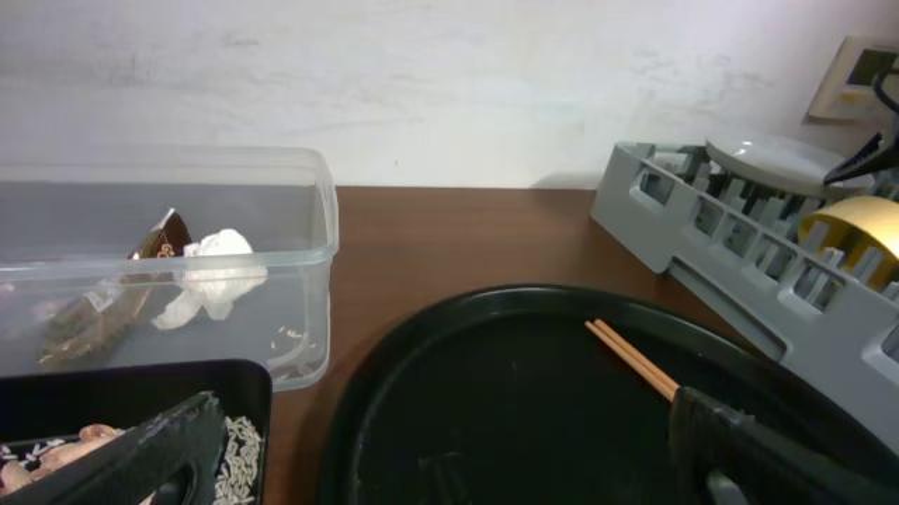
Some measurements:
Is it a move to the right to line the TCP up with the round black tray @ (497,413)? (Y/N)
=> Y
if the hand moves 8 cm straight ahead, does it still fall short of the round black tray @ (497,413)
(Y/N)
=> Y
